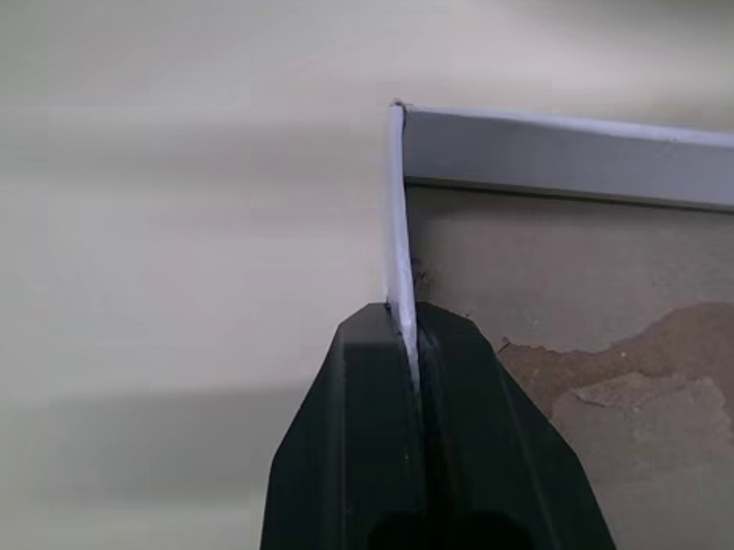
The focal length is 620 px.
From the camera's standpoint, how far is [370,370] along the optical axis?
72 millimetres

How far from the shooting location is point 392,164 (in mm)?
99

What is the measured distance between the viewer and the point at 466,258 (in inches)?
4.41

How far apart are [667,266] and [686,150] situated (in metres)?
0.02

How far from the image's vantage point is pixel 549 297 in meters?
0.11

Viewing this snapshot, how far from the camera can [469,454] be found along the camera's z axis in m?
0.06

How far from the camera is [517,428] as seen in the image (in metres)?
0.07

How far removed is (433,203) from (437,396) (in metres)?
0.06

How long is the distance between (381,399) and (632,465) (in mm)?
57

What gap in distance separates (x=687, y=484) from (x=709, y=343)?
0.090 ft

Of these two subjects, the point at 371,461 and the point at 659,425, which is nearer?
the point at 371,461

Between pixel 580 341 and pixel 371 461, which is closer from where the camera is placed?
pixel 371 461

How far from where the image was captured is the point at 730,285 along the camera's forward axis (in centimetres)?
12.2

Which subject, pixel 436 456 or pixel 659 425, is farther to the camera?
pixel 659 425

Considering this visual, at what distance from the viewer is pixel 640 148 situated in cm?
11.4

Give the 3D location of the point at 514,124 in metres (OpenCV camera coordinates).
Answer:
(0.025, -0.026, 0.107)

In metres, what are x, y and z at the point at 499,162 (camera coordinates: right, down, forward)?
(0.024, -0.020, 0.113)

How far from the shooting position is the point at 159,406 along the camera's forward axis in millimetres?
109

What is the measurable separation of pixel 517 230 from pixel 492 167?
1.3 centimetres

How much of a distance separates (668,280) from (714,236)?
17mm

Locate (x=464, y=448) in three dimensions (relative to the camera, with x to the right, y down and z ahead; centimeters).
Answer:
(1.0, 1.8, 6.3)
